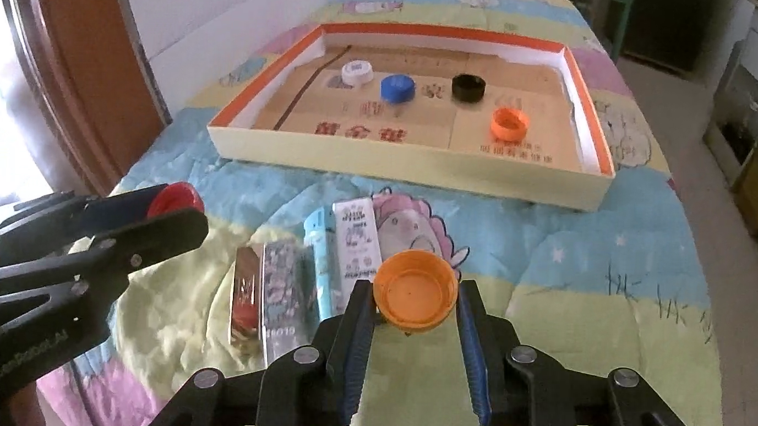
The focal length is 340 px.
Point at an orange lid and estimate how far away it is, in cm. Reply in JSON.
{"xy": [413, 285], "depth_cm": 12.2}
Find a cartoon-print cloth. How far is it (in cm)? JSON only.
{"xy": [606, 290], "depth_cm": 17.2}
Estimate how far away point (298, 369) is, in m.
0.071
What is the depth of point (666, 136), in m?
1.157
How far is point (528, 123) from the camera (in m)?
0.254
